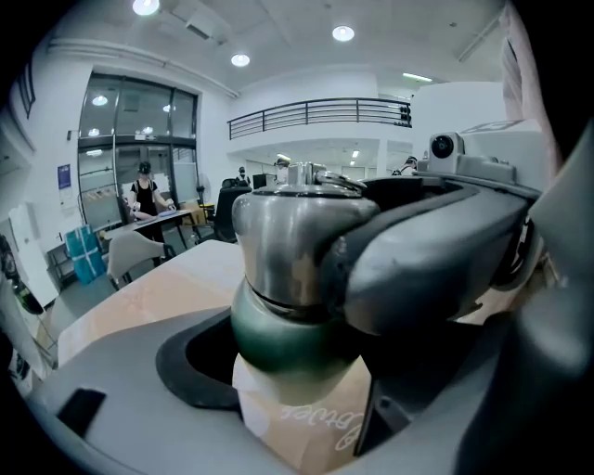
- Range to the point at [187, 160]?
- 3.318 m
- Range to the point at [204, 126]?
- 3.268 m
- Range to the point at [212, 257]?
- 0.462 m
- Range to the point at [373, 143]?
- 3.314 m
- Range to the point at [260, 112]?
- 3.676 m
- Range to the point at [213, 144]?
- 3.772 m
